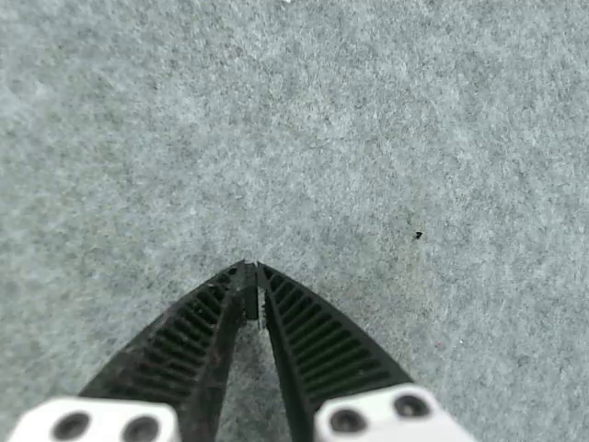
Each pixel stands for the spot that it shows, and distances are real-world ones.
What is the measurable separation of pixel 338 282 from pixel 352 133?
5.4 centimetres

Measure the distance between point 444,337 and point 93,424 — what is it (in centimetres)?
13.2

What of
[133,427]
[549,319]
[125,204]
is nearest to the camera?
[133,427]

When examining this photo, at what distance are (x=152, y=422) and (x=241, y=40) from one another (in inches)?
4.45

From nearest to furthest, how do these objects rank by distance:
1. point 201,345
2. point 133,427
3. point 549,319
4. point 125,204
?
point 133,427 < point 201,345 < point 125,204 < point 549,319

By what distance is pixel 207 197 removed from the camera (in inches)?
5.08

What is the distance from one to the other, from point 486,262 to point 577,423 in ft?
0.291

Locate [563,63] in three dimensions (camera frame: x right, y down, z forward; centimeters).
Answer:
(13.0, -7.2, 19.9)

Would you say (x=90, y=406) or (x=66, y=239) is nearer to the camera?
(x=90, y=406)

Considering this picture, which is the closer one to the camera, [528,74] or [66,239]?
[66,239]

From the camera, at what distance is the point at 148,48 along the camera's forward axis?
0.410ft

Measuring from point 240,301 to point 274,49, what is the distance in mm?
84

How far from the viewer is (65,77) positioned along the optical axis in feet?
0.382

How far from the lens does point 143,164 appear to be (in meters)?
0.122

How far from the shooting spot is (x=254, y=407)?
0.427 ft

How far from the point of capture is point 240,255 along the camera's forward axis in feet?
0.432

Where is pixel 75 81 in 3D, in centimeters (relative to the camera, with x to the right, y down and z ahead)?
(-6.0, -3.7, 11.7)

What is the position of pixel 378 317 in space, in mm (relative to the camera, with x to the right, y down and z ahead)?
(32, 37, 151)

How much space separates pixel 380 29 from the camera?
159 mm

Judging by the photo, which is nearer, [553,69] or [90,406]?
[90,406]

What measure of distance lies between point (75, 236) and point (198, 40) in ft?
0.227

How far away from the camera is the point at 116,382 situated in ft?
0.271

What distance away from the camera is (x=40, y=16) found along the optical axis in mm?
115
